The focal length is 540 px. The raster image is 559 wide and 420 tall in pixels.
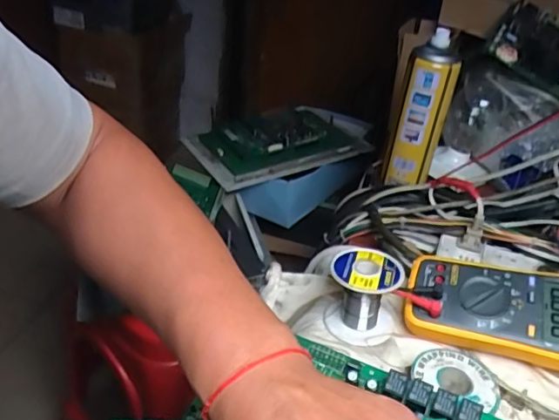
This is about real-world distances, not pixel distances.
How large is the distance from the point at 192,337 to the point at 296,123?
76.9 centimetres

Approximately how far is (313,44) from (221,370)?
1027 mm

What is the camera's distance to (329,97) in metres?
1.199

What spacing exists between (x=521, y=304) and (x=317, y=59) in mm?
835

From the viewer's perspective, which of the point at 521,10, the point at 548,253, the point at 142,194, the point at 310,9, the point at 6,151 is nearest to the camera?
the point at 6,151

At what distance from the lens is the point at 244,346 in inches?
10.84

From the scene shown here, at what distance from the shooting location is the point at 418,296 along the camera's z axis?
1.586ft

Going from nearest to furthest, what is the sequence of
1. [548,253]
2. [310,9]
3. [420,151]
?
[548,253] < [420,151] < [310,9]

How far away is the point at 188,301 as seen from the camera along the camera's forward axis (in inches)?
11.63

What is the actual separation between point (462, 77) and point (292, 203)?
33.4 centimetres

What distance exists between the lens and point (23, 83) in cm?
31.3

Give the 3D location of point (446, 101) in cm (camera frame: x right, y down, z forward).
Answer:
(21.2, -13.8, 68.0)

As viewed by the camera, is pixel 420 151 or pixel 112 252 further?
pixel 420 151

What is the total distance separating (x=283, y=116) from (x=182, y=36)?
2.931ft

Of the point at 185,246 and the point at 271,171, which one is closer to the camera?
the point at 185,246

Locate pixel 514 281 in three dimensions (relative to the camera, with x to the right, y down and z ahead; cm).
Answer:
(21.6, 6.6, 49.3)

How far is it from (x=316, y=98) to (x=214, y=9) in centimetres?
75.7

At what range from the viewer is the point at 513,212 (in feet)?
2.110

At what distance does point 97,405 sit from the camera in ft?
3.551

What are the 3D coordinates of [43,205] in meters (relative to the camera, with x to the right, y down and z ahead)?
(-0.162, -0.003, 0.366)

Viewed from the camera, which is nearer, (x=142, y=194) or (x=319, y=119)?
(x=142, y=194)

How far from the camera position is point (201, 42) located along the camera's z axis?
5.896ft

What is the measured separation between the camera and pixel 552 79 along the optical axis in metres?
0.711
